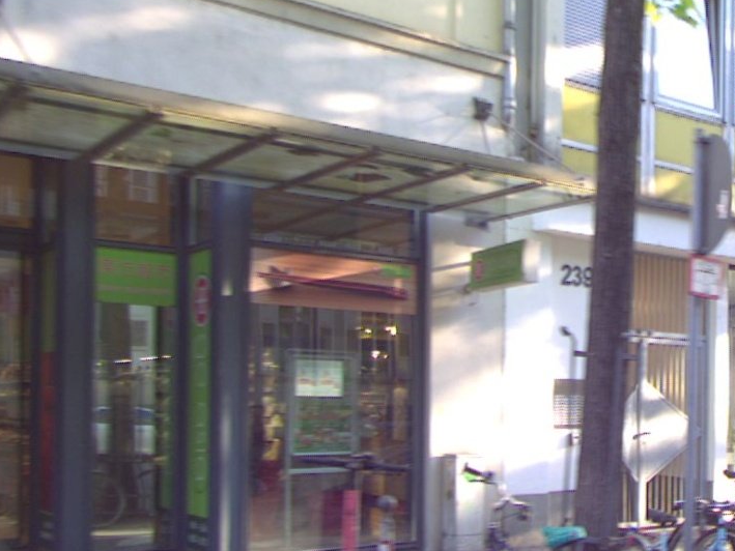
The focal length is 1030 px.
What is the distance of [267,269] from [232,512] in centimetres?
194

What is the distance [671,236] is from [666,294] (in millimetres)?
1656

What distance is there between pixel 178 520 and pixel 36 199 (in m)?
2.96

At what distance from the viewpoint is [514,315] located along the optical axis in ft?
33.0

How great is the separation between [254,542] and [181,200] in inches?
115

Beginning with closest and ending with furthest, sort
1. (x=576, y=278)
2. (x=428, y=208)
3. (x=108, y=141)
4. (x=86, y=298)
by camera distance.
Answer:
(x=108, y=141) → (x=86, y=298) → (x=428, y=208) → (x=576, y=278)

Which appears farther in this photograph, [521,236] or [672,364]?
[672,364]

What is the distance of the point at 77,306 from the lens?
915cm

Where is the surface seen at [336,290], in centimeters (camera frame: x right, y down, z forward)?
(-25, 13, 929)

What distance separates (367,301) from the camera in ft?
30.9

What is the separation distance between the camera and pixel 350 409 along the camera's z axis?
11559 mm

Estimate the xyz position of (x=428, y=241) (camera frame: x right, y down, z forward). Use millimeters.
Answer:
(578, -303, 9714)

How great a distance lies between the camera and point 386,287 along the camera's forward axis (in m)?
9.48

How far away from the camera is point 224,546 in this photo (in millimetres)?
8596

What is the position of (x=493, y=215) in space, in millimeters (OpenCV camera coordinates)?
(1211, -553, 9956)

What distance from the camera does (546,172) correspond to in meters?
8.10

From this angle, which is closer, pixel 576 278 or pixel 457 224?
pixel 457 224

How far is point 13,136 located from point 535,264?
4595 millimetres

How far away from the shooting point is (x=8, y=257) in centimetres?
996

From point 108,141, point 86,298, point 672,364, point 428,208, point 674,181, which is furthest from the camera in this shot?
point 672,364

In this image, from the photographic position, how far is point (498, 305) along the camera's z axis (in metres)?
9.98

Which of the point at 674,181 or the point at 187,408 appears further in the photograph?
the point at 674,181

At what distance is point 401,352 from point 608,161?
435 centimetres
